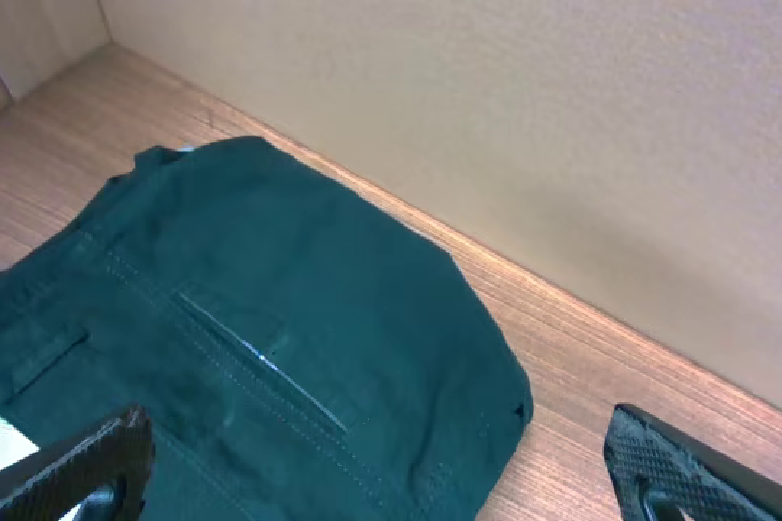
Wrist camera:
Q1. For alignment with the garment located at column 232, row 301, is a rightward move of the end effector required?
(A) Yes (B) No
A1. B

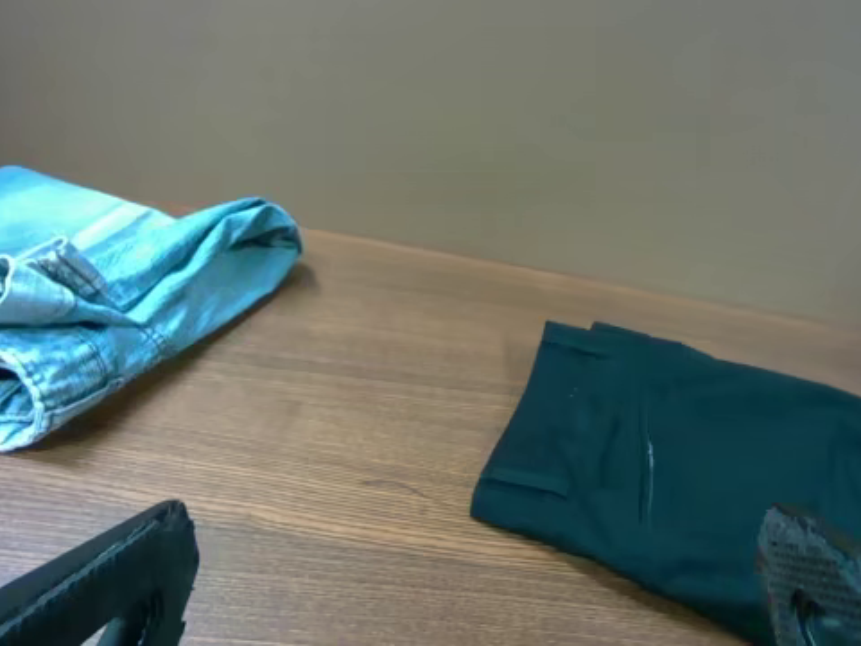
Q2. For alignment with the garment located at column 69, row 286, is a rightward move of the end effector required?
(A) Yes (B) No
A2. B

